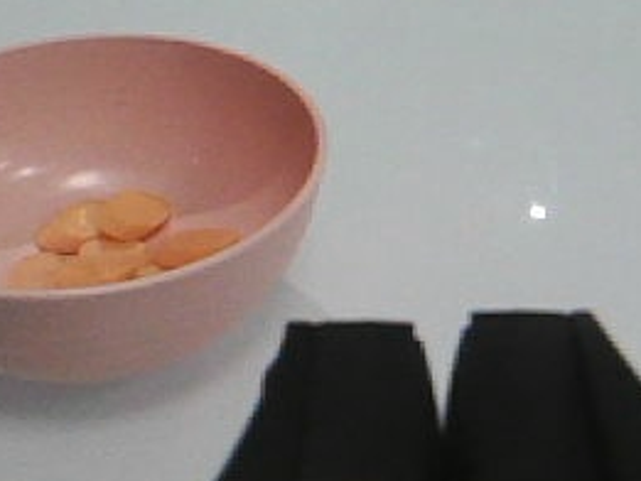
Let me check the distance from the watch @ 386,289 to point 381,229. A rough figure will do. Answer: I can't find the watch in this picture.
